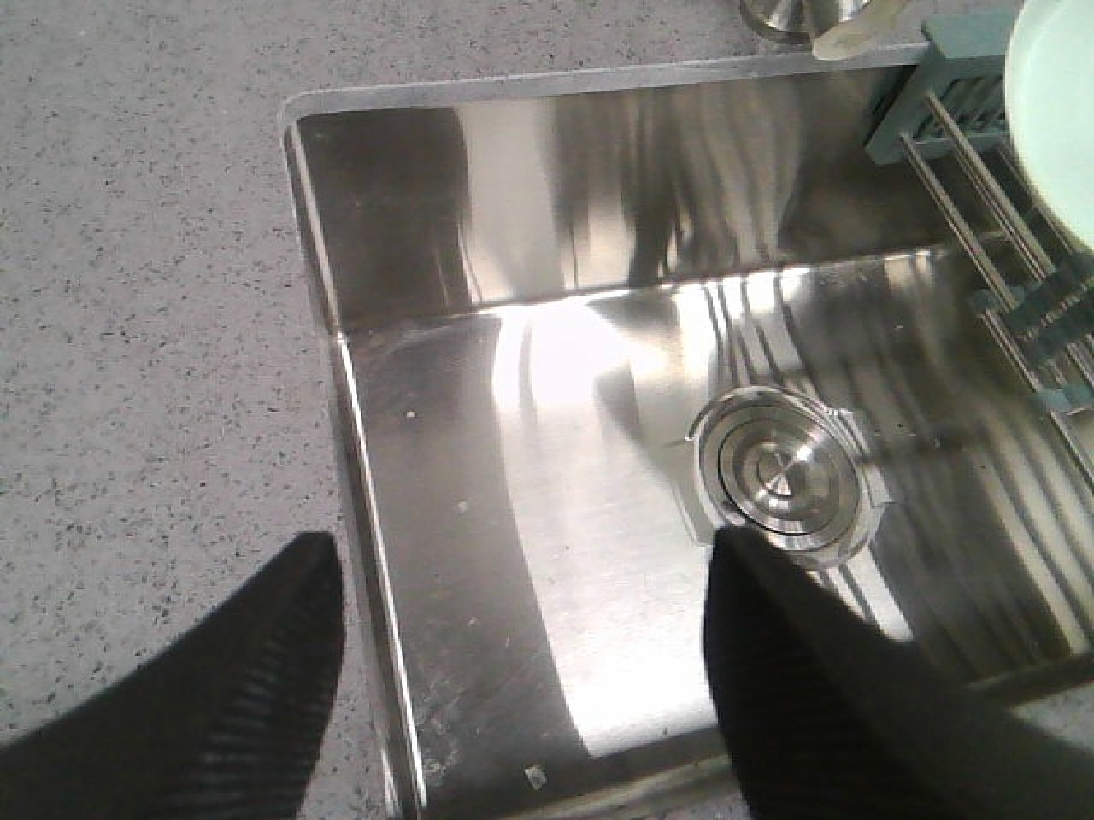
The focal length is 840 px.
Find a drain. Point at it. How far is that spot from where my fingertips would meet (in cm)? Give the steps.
Where the fingertips would meet: pixel (526, 581), depth ~ 12.0 cm
Drain: pixel (783, 465), depth ~ 59.0 cm
Forward = object depth - fingertip depth = 59.0 - 12.0 = 47.0 cm
Right of the fingertips ~ 18.1 cm
Down from the fingertips ~ 3.6 cm
Straight-line distance = sqrt(forward**2 + right**2 + down**2) = sqrt(47.0**2 + 18.1**2 + 3.6**2) = 50.5 cm
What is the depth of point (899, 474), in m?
0.597
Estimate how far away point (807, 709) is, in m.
0.084
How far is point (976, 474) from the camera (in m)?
0.603
